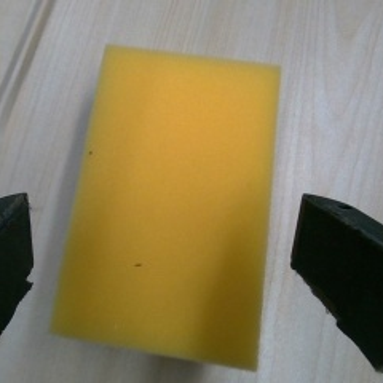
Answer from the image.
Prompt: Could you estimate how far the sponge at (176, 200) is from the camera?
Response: About 0.121 metres.

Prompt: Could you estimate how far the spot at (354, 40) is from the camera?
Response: About 0.186 metres.

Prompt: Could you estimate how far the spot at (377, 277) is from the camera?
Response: About 0.077 metres.

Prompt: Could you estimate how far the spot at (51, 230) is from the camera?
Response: About 0.144 metres.

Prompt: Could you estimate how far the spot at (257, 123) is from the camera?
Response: About 0.131 metres.

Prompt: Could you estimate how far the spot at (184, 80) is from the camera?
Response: About 0.131 metres.

